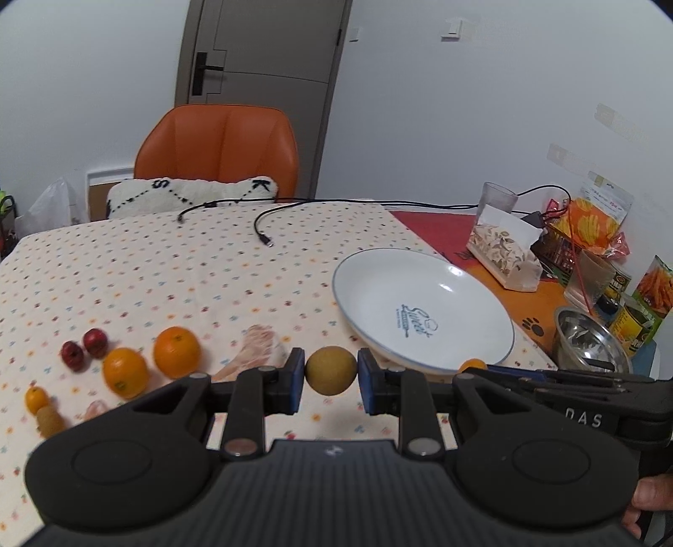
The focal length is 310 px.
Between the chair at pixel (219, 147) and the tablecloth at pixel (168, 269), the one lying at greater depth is the chair.
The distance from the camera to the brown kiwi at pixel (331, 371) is 14.7 centimeters.
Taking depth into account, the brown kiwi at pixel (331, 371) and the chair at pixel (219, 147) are 85.1 centimeters apart.
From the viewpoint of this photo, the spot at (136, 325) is 25.7 centimeters away.
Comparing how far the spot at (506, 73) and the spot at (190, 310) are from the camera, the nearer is the spot at (190, 310).
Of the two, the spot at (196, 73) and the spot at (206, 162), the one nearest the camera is the spot at (206, 162).
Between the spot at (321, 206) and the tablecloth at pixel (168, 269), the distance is 32.9 centimeters.
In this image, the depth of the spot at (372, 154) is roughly 138.2 centimeters.
